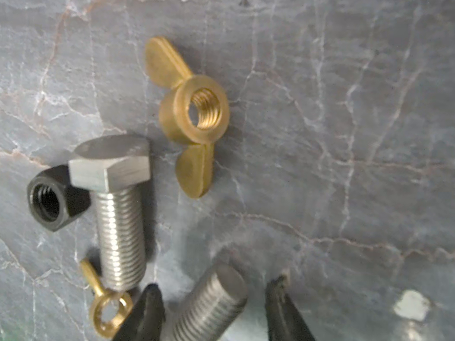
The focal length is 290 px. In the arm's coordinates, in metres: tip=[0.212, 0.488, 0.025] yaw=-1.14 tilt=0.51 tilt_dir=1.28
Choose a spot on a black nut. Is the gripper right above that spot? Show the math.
Black nut: at (58, 202)
Going straight down, the gripper lands at: (207, 301)
Gap right in the picture ≈ -0.069 m
Gap up in the picture ≈ 0.021 m
Picture right, in the arm's axes = (cos(yaw), sin(yaw)) = (cos(-1.14), sin(-1.14)) = (0.418, -0.909)
Picture up, in the arm's axes = (-sin(yaw), cos(yaw)) = (0.909, 0.418)
Move = gap right · picture right + gap up · picture up = -0.069 · (0.418, -0.909) + 0.021 · (0.909, 0.418) = (-0.010, 0.071) m
New position = tip + move = (0.212, 0.488) + (-0.010, 0.071) = (0.202, 0.559) m
Length of the move = √((-0.010)² + 0.071²) = 0.072 m
Lined up (within 0.02 m)? 0.072 ≥ 0.02, so no
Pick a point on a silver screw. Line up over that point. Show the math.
Silver screw: at (213, 303)
Going straight down, the gripper lands at: (207, 301)
Gap right in the picture ≈ 0.003 m
Gap up in the picture ≈ 0.003 m
Picture right, in the arm's axes = (cos(yaw), sin(yaw)) = (cos(-1.14), sin(-1.14)) = (0.418, -0.909)
Picture up, in the arm's axes = (-sin(yaw), cos(yaw)) = (0.909, 0.418)
Move = gap right · picture right + gap up · picture up = 0.003 · (0.418, -0.909) + 0.003 · (0.909, 0.418) = (0.004, -0.001) m
New position = tip + move = (0.212, 0.488) + (0.004, -0.001) = (0.216, 0.487) m
Length of the move = √(0.004² + (-0.001)²) = 0.004 m
Lined up before the move (within 0.02 m)? 0.004 < 0.02, so yes
